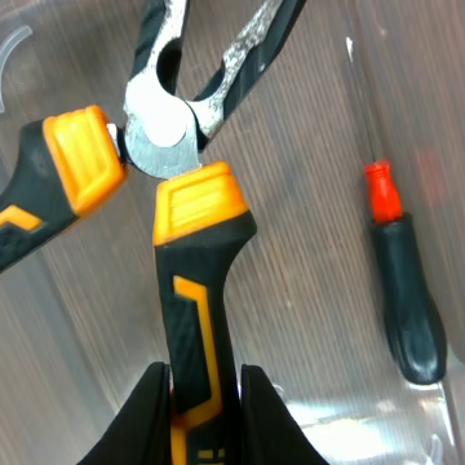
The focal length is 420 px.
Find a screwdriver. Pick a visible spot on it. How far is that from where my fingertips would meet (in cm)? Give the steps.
Where the fingertips would meet: at (205, 384), depth ≈ 9.5 cm
Screwdriver: at (415, 335), depth ≈ 17.1 cm
Forward = object depth - fingertip depth = 17.1 - 9.5 = 7.6 cm
Right of the fingertips ≈ 8.6 cm
Down from the fingertips ≈ 0.8 cm
Total distance = √(forward² + right² + down²) = √(7.6² + 8.6² + 0.8²) = 11.5 cm
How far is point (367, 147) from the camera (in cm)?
17.8
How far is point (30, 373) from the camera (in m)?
0.21
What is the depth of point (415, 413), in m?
0.21
